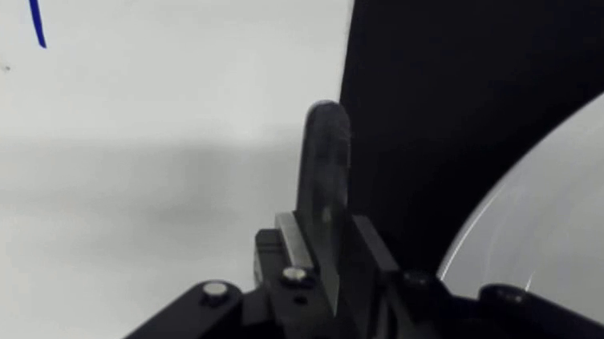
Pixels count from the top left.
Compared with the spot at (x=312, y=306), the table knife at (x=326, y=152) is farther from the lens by 5 centimetres.
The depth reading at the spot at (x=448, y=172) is 22 centimetres.
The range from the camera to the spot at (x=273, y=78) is 19 centimetres.
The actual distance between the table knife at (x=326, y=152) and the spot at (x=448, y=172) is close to 7 centimetres.
